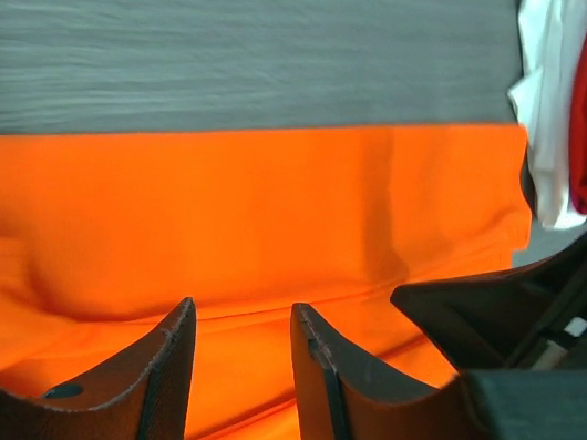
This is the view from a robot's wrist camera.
1. how much do we shift the wrist sideways to center the fingers on the orange t-shirt located at (49, 247)
Reply in plain English.
Maybe 90 millimetres left.
2. tcp to the orange t-shirt located at (49, 247) along the approach axis, how far
Reply in plain English.
48 millimetres or so.
